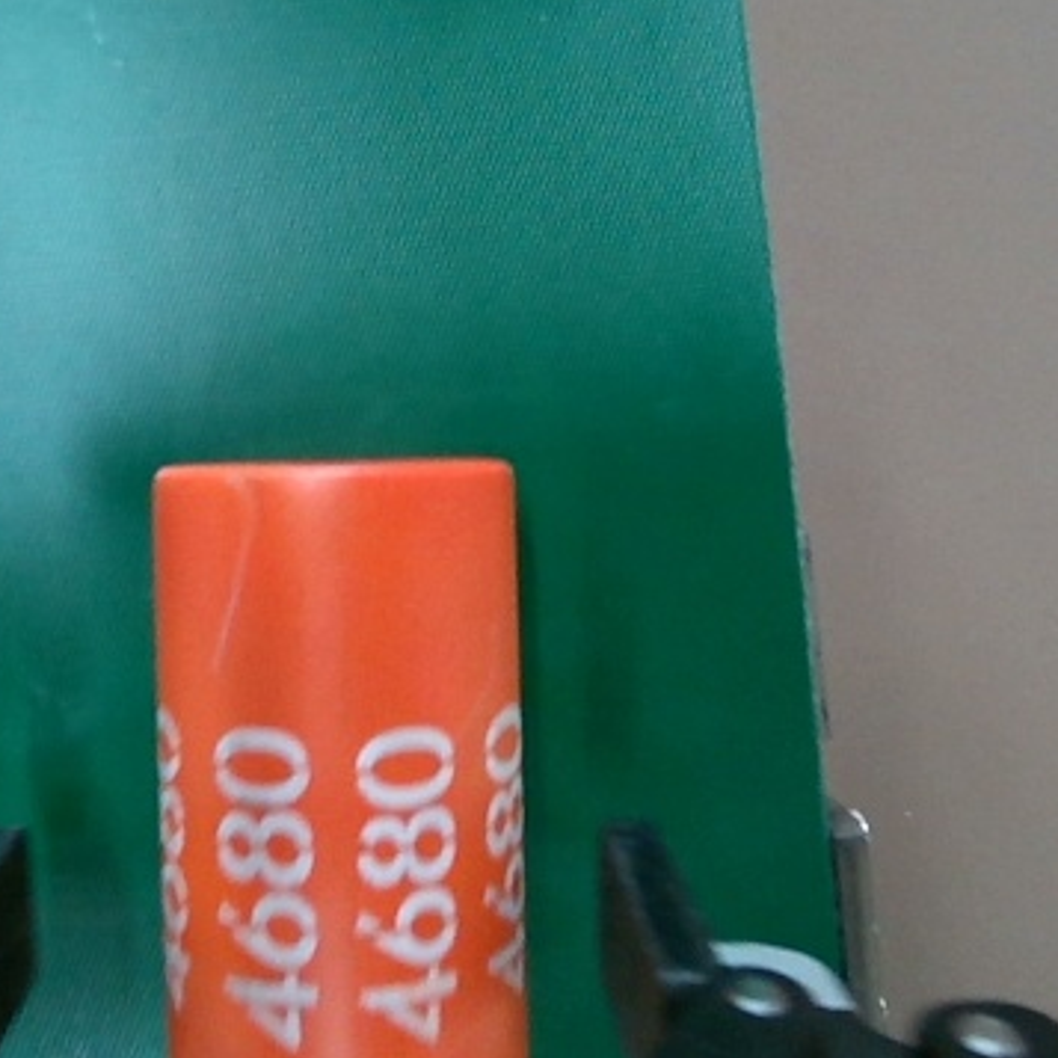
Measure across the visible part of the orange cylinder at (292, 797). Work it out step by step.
Real size ≈ 4.2 cm
Opposite edges: (162, 800), (524, 792)
Apparent size = √((524 - 162)² + (800 - 792)²) = 362 px
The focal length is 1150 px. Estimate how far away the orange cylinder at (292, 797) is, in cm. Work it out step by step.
Distance = focal length × real size / apparent size = 1150 × 4.2 / 362 = 13.3 cm
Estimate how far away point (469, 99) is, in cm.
16.8
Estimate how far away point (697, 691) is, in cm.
16.8
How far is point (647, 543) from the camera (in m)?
0.168
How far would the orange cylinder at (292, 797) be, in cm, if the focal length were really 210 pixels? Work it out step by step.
Distance = focal length × real size / apparent size = 210 × 4.2 / 362 = 2.4 cm
